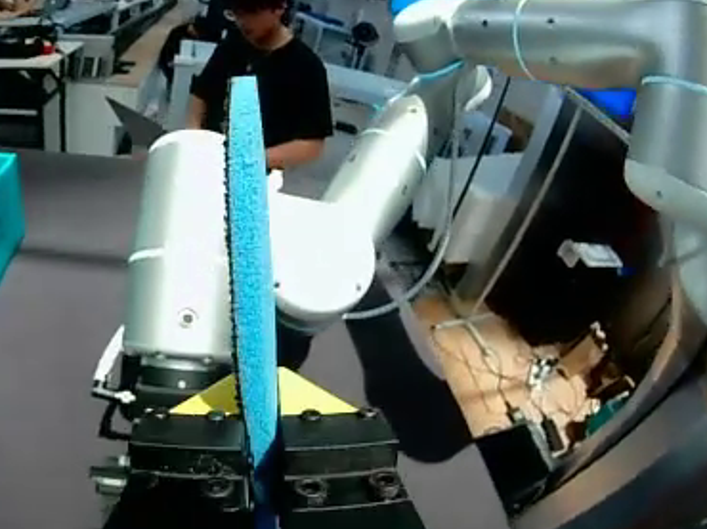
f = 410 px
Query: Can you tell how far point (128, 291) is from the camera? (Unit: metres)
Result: 0.275 metres.
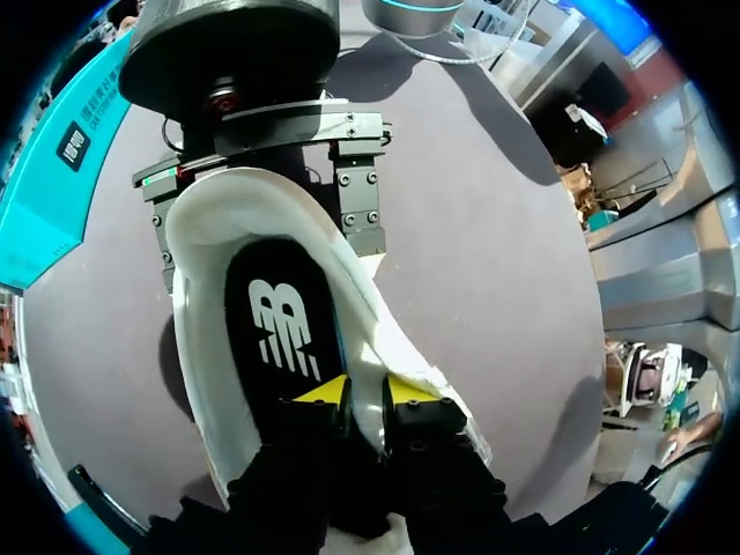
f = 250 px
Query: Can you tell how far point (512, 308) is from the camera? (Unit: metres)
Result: 0.195 metres.
